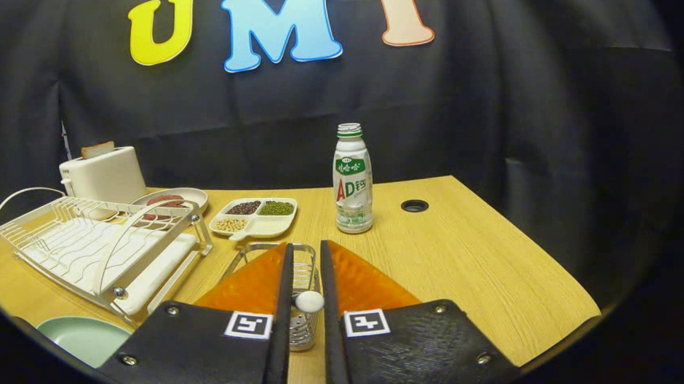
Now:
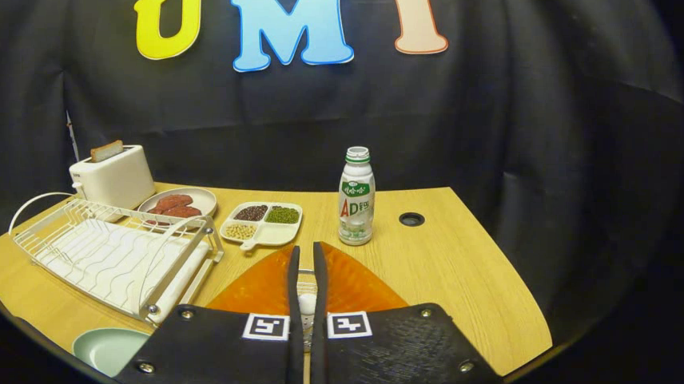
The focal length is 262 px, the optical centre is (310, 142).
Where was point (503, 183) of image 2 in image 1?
[506, 169]
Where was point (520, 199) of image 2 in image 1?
[526, 184]
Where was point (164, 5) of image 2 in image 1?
[157, 13]
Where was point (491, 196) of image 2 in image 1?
[496, 182]
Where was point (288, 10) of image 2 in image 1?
[277, 11]
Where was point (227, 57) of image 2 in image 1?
[218, 59]
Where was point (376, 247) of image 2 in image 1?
[379, 235]
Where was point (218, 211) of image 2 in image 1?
[209, 208]
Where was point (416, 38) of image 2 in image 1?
[403, 31]
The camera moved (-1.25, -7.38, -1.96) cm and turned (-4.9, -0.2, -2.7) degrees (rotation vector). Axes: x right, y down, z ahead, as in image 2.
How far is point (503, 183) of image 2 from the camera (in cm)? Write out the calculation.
Match in image 1: (506, 169)
Lens distortion: too large to triangulate
Depth by eye ~ 64.4 cm
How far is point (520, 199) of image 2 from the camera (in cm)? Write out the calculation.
Match in image 1: (526, 184)
Lens distortion: too large to triangulate
Depth by eye ~ 56.7 cm
